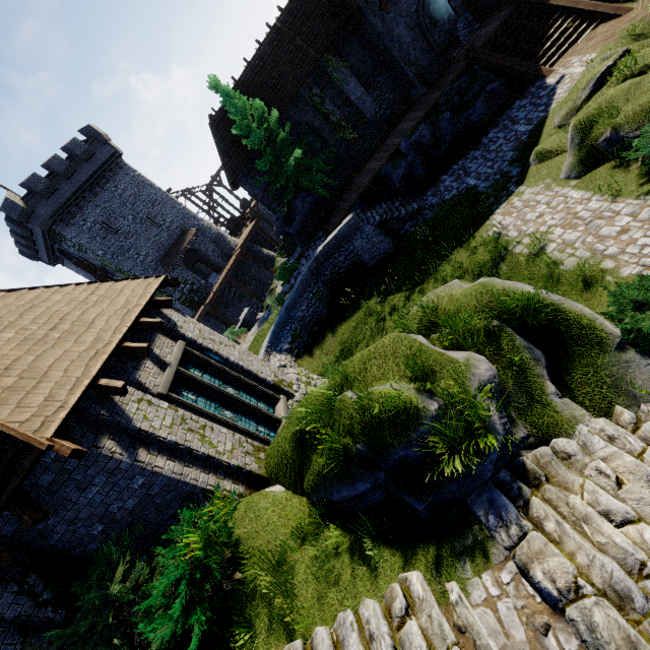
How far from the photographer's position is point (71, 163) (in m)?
29.5

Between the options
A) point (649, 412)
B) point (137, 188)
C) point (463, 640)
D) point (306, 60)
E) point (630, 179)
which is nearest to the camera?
point (463, 640)

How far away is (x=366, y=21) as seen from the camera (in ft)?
62.4

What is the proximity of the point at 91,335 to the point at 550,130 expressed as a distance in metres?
16.3

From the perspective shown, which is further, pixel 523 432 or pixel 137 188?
pixel 137 188

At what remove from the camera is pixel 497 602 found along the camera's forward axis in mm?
4059

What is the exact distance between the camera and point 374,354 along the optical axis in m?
6.59

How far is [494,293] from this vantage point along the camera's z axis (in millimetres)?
6723

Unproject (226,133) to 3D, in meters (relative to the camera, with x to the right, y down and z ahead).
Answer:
(-6.63, -12.95, 21.98)

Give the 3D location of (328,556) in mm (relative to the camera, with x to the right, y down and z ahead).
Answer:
(59, 3852, 5418)

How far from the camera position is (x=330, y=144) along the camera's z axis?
2270 centimetres

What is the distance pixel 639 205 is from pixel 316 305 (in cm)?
1223

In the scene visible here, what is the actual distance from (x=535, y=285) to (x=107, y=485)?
11.1 metres

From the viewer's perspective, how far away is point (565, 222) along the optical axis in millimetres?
9320

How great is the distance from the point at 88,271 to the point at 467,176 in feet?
122

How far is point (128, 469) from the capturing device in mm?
5930

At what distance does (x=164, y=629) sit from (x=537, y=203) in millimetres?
13858

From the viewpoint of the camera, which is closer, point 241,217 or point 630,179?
point 630,179

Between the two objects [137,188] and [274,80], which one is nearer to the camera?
[274,80]

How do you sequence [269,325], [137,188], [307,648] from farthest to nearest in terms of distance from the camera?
[137,188] → [269,325] → [307,648]

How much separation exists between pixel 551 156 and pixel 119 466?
15.5 m

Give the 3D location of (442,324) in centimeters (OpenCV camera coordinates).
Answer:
(256, -1, 709)

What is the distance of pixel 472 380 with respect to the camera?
5289 mm
